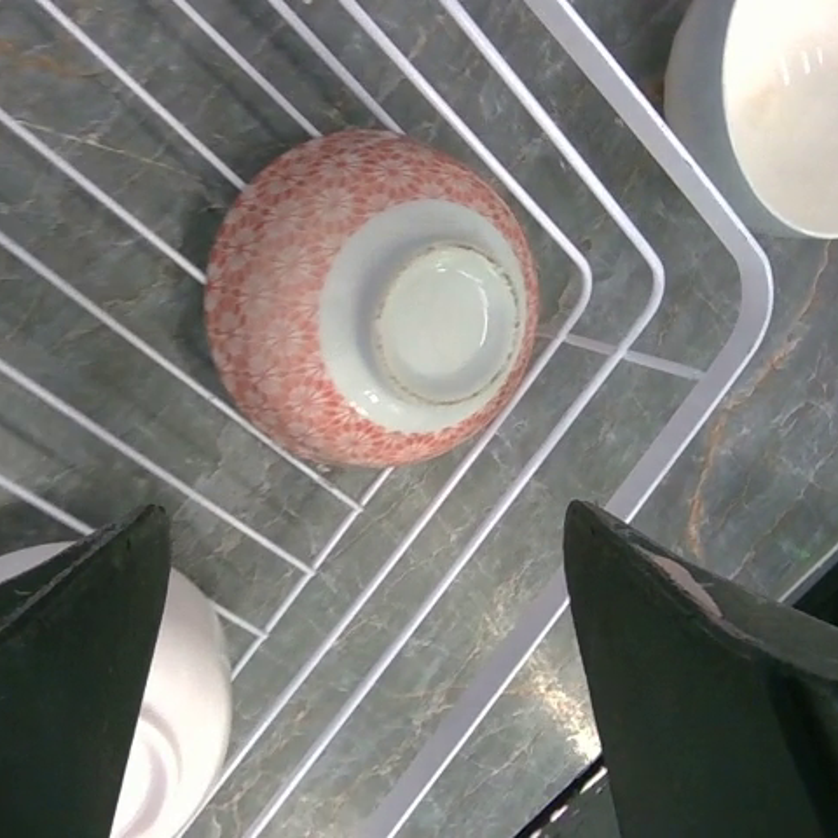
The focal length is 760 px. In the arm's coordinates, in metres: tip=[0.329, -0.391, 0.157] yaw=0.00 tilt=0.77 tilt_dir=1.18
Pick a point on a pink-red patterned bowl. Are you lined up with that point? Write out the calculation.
Pink-red patterned bowl: pixel (369, 266)
Where the gripper would land if it went straight down: (252, 423)
Gap right in the image ≈ 0.026 m
Gap up in the image ≈ 0.050 m
Image right, in the arm's axes = (cos(yaw), sin(yaw)) = (cos(0.00), sin(0.00)) = (1.000, 0.000)
Image up, in the arm's axes = (-sin(yaw), cos(yaw)) = (0.000, 1.000)
Move = gap right × image right + gap up × image up = 0.026 × (1.000, 0.000) + 0.050 × (0.000, 1.000) = (0.026, 0.050) m
Target = tip + move = (0.329, -0.391) + (0.026, 0.050) = (0.355, -0.341) m
Length of the move = √(0.026² + 0.050²) = 0.056 m
Lined up (within 0.02 m)? 0.056 ≥ 0.02, so no
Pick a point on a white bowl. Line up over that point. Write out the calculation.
White bowl: pixel (810, 82)
Where the gripper would land if it went straight down: (252, 423)
Gap right in the image ≈ 0.240 m
Gap up in the image ≈ 0.127 m
Image right, in the arm's axes = (cos(yaw), sin(yaw)) = (cos(0.00), sin(0.00)) = (1.000, 0.000)
Image up, in the arm's axes = (-sin(yaw), cos(yaw)) = (0.000, 1.000)
Move = gap right × image right + gap up × image up = 0.240 × (1.000, 0.000) + 0.127 × (0.000, 1.000) = (0.240, 0.127) m
Target = tip + move = (0.329, -0.391) + (0.240, 0.127) = (0.569, -0.264) m
Length of the move = √(0.240² + 0.127²) = 0.272 m
Lined up to begin with (within 0.02 m)? 0.272 ≥ 0.02, so no
